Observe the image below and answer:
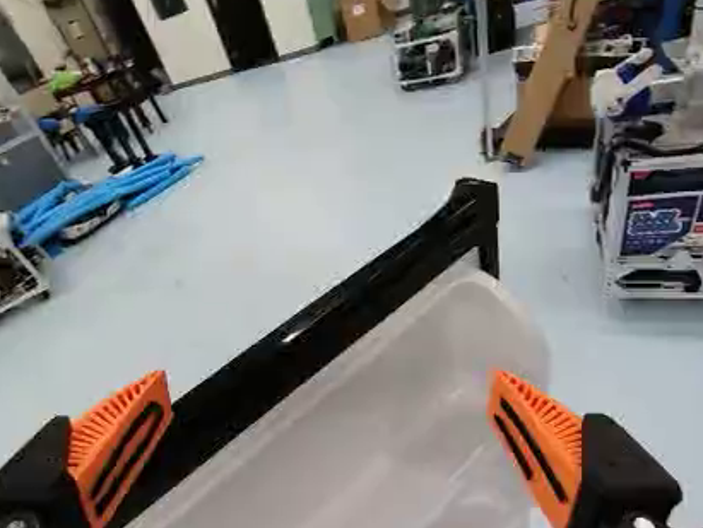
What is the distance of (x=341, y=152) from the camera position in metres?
2.761

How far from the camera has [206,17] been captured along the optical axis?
6.389 meters

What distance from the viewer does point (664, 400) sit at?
3.192 feet

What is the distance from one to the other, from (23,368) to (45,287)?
56.4 centimetres

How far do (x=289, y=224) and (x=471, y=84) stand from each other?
6.446 feet

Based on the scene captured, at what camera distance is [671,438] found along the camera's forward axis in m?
0.901

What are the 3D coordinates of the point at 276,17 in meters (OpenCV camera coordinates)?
(-1.102, -3.549, 6.084)

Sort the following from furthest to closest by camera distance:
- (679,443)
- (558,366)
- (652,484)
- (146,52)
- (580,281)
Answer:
(146,52)
(580,281)
(558,366)
(679,443)
(652,484)

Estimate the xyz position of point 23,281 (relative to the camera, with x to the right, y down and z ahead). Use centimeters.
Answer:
(-176.2, 9.0, 206.2)

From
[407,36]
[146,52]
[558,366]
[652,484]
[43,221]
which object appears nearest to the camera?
[652,484]

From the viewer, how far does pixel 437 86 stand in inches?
133.38

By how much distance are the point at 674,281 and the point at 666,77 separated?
0.550m

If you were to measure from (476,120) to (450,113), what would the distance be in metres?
0.261

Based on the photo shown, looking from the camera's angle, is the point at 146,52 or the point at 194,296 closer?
the point at 194,296

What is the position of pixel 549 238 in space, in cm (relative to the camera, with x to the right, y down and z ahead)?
(72.4, -9.0, 155.6)

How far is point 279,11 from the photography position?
236.71 inches

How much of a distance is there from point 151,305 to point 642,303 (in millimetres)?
1868

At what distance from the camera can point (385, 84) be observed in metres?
3.845

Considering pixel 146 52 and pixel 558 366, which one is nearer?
pixel 558 366

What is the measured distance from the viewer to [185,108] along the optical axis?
18.352 ft

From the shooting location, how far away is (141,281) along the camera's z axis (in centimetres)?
204.2

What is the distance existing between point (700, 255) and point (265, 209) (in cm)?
190.1

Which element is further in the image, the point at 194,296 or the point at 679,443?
the point at 194,296
